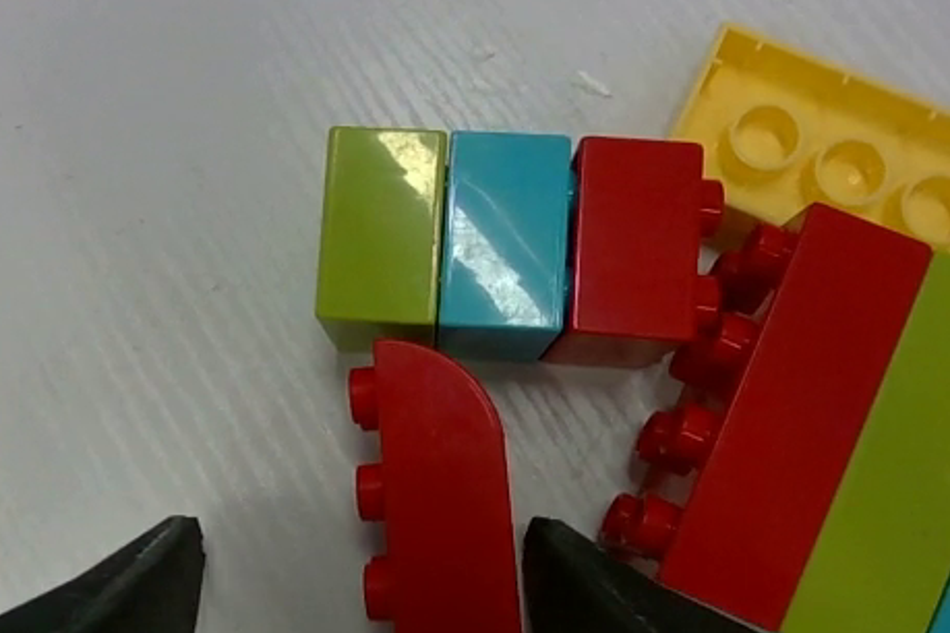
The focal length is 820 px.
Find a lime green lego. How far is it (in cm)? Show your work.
Position in the image: (377, 284)
Edges: (322, 236), (440, 243)
Size in the image = sqrt((440 - 322)^2 + (243 - 236)^2) = 118 px
Real size: about 1.8 cm
Depth = focal length * real size / size in the image = 820 * 1.8 / 118 = 12.5 cm
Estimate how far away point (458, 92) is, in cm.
16.0
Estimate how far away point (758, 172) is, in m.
0.143
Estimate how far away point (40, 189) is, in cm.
16.5
